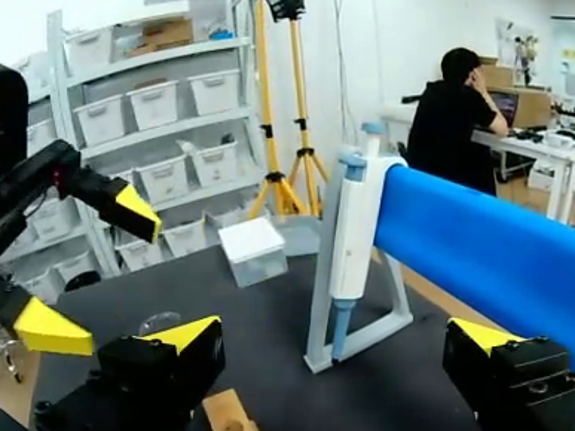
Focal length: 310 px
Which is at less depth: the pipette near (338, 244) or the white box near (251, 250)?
the pipette
